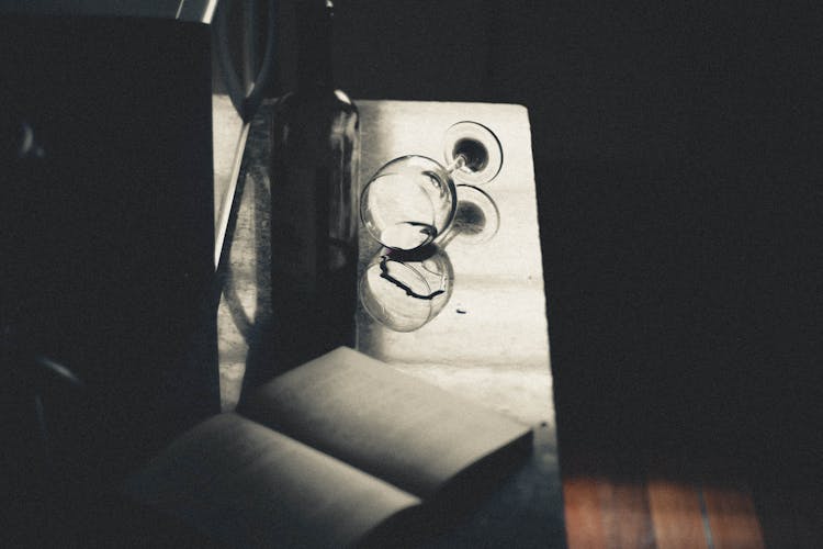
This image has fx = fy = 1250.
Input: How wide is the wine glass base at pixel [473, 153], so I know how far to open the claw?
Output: Approx. 7.0 cm
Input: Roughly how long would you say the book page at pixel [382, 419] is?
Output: Approx. 20.9 cm
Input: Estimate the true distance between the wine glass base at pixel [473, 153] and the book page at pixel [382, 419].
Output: Approx. 47.0 cm
